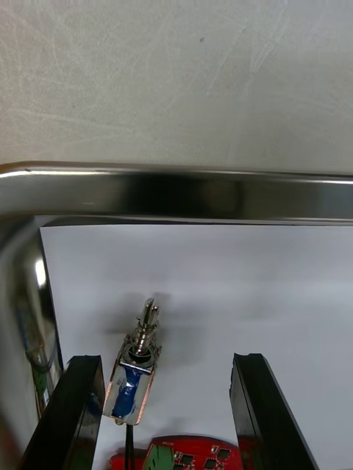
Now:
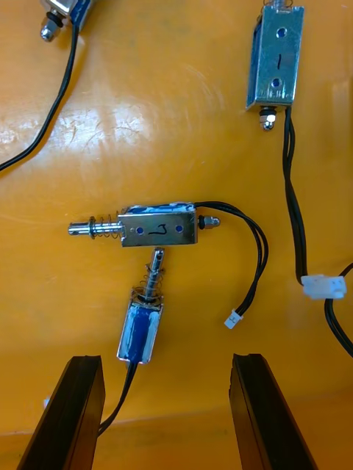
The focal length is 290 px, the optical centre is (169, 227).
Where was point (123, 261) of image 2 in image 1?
out of view
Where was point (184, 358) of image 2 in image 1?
out of view
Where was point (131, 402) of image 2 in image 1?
out of view
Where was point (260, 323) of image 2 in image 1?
out of view
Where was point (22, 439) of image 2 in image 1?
out of view
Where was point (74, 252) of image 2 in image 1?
out of view
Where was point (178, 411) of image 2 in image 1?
out of view
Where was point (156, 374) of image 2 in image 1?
out of view
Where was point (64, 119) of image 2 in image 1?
out of view
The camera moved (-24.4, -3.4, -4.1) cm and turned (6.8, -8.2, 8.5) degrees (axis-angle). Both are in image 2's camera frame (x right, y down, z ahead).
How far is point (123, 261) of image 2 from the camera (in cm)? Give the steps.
Same point in image 1: out of view, so can't triangulate
Depth by eye ≈ 13.1 cm
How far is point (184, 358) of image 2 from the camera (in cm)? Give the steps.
Same point in image 1: out of view, so can't triangulate
Depth by eye ≈ 14.5 cm
